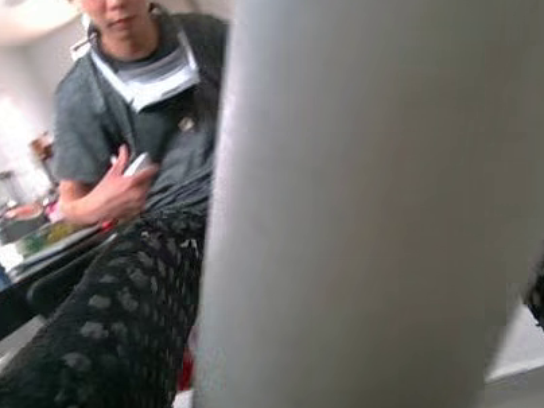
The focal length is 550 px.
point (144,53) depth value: 96.7 centimeters
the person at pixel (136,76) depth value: 97.2 centimeters
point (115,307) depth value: 6.6 centimeters
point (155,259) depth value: 7.1 centimeters
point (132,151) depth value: 99.6 centimeters
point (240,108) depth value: 6.1 centimeters
